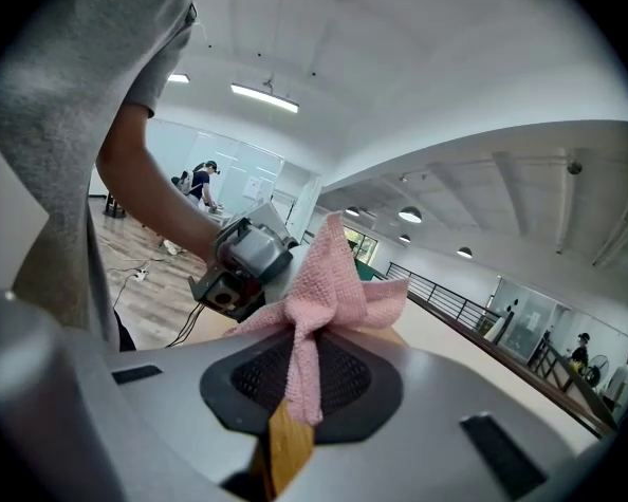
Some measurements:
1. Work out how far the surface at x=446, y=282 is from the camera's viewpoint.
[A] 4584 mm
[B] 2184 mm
[A] 4584 mm
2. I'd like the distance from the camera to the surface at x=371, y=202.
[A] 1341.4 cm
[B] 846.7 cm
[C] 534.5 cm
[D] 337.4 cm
[C] 534.5 cm
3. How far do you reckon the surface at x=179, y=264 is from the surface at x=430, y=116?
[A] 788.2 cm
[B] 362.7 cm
[B] 362.7 cm
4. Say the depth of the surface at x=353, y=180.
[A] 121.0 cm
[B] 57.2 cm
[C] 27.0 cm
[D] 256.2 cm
[D] 256.2 cm
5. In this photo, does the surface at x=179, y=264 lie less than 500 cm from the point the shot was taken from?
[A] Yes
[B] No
[A] Yes
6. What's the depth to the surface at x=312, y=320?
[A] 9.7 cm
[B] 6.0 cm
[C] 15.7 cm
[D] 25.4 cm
[A] 9.7 cm
